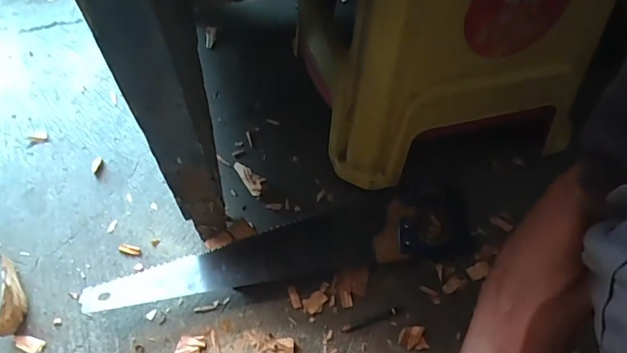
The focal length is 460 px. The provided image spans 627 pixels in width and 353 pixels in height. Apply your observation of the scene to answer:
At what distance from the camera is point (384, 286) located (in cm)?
58.2

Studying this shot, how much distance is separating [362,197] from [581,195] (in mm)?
330

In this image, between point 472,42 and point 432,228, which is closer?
point 472,42

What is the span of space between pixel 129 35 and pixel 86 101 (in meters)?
0.452

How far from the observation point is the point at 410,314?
0.567 meters

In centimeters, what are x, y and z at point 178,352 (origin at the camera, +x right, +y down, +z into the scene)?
(-15.6, 20.2, 53.3)

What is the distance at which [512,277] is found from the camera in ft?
1.228

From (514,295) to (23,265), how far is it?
58.8 cm

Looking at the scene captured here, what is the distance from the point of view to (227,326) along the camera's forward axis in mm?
560

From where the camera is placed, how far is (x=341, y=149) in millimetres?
637

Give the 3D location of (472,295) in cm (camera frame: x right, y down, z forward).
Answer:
(20.0, 14.9, 58.0)

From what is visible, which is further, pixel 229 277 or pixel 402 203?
pixel 402 203

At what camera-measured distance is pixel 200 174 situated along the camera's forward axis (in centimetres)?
51.1

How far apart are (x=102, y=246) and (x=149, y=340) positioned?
146 millimetres

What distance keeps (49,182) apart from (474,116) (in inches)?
23.47

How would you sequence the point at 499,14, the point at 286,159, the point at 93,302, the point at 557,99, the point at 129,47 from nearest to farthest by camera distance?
1. the point at 129,47
2. the point at 499,14
3. the point at 93,302
4. the point at 557,99
5. the point at 286,159

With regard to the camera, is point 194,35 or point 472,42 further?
point 194,35

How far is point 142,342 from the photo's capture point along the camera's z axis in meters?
0.549

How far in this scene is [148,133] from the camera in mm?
446

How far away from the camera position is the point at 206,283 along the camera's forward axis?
551 millimetres

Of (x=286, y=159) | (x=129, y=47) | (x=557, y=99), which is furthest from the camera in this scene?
(x=286, y=159)

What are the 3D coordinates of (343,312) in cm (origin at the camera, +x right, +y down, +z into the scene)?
(3.7, 16.8, 57.0)

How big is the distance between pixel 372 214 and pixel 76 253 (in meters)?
0.395
